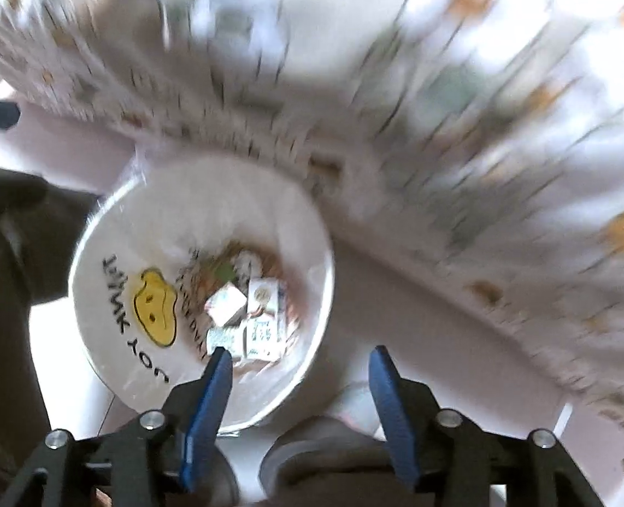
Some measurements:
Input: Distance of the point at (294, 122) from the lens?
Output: Estimated at 158 millimeters.
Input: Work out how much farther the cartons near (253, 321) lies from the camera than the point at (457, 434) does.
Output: It's 421 millimeters deeper.
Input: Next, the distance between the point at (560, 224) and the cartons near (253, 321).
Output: Best guess: 441 millimeters.
